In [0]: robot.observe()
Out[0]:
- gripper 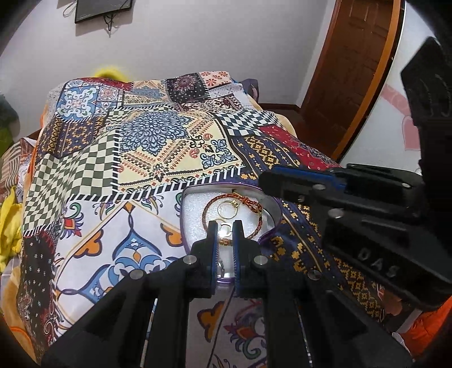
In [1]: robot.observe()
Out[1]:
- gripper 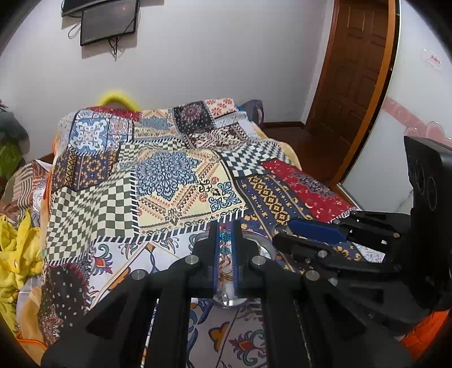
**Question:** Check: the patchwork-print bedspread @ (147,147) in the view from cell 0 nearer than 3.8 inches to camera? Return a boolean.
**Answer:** False

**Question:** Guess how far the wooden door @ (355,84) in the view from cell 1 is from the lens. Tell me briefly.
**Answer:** Roughly 45.9 inches.

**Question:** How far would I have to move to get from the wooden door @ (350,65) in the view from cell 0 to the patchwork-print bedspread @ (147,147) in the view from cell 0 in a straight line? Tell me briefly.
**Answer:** approx 77.4 inches

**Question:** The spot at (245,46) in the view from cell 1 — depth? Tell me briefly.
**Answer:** Maybe 44.4 inches.

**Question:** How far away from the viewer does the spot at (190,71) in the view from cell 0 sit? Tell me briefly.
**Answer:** Depth: 45.4 inches.

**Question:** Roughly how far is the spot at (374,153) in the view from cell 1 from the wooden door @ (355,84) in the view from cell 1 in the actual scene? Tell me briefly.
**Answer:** Approximately 36.8 inches.

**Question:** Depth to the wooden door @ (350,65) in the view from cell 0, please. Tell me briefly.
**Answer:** Roughly 43.3 inches from the viewpoint.

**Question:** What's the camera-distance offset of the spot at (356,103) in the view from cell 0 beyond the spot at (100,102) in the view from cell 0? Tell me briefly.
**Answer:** 33.2 inches farther.

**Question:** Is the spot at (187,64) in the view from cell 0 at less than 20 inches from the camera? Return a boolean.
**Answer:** False

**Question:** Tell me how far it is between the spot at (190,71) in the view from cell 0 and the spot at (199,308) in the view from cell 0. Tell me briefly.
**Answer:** approx 57.2 inches

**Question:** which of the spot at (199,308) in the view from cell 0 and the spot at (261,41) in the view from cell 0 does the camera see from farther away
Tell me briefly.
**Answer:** The spot at (261,41) in the view from cell 0 is farther.

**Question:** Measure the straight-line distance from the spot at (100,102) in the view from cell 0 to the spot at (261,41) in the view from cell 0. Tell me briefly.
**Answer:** ~57.5 inches

